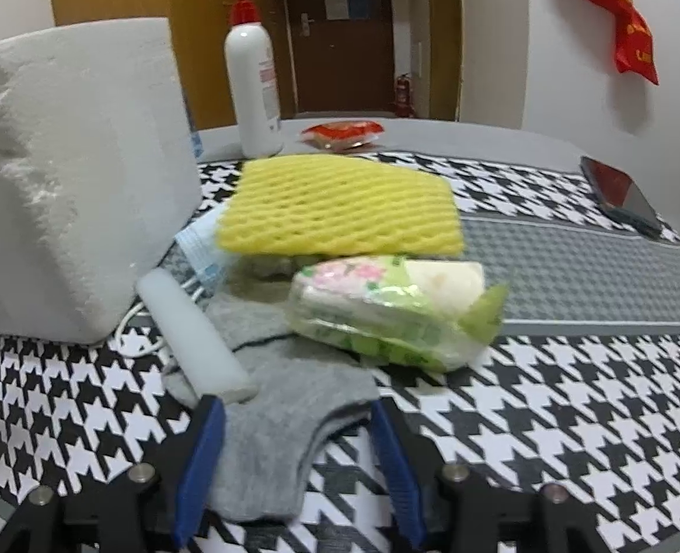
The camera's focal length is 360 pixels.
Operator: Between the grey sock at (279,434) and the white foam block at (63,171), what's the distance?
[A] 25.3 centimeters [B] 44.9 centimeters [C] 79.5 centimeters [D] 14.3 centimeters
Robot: [D] 14.3 centimeters
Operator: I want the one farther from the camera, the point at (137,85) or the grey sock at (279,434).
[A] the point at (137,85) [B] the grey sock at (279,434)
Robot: [A] the point at (137,85)
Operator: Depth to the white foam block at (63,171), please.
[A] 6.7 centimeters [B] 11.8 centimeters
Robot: [B] 11.8 centimeters
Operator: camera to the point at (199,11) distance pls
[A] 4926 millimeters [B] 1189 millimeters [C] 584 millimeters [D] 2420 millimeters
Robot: [B] 1189 millimeters
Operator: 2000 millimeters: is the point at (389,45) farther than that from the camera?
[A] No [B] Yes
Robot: [B] Yes
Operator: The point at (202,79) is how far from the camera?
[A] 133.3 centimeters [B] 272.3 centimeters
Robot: [A] 133.3 centimeters
